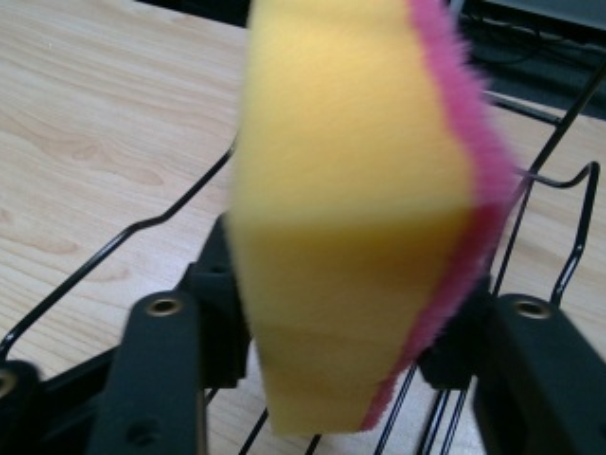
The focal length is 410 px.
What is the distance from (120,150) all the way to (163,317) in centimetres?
21.3

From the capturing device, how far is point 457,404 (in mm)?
164

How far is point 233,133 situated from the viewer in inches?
10.39

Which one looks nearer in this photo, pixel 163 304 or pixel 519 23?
pixel 163 304

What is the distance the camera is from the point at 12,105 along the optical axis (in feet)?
0.904

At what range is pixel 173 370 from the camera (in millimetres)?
57

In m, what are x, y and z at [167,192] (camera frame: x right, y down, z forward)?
(-0.077, -0.020, 0.231)

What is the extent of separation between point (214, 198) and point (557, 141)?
6.68 inches

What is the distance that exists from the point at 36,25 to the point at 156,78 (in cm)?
14.3

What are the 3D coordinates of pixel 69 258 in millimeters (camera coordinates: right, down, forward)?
(-117, 16, 201)

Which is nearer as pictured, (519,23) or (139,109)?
(139,109)

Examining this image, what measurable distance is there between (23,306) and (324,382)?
0.569 ft

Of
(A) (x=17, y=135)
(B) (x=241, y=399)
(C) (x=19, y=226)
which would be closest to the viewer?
(B) (x=241, y=399)

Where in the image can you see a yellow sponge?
(353, 190)

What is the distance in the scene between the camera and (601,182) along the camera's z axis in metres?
0.248

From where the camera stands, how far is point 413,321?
5.5 centimetres

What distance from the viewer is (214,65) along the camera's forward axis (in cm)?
31.3

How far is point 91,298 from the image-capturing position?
18.9cm
